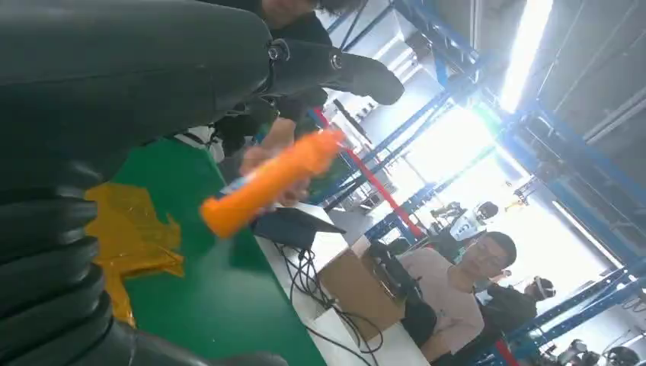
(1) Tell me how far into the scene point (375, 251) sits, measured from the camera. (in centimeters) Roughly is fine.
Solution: About 88 cm
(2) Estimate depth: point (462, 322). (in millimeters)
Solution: About 1342 mm
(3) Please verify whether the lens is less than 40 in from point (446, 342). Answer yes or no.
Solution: No
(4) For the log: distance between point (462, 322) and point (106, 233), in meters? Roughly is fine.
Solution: About 1.35 m
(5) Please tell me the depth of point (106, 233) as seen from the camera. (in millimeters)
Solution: About 421 mm
